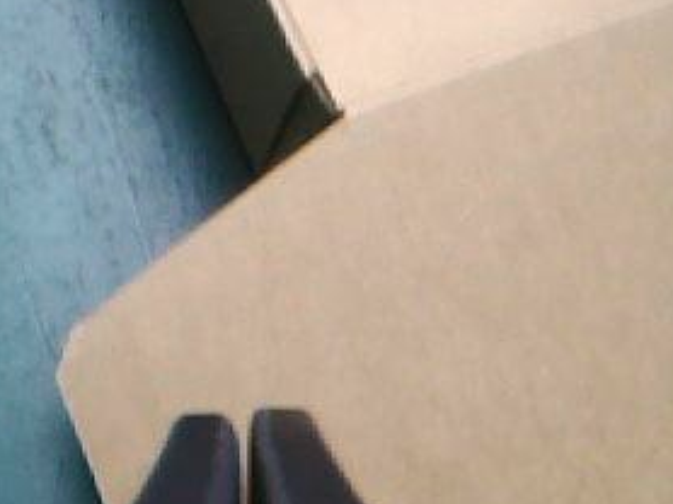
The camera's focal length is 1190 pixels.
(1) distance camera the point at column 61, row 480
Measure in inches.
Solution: 14.4 in.
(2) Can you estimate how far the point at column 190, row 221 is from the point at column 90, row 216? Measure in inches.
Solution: 1.3 in.
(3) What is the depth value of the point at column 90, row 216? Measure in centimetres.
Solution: 38.8 cm.
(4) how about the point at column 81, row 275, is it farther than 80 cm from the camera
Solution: No.
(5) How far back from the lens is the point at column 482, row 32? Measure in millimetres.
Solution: 438 mm.
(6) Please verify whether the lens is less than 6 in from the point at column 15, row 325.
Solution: No.
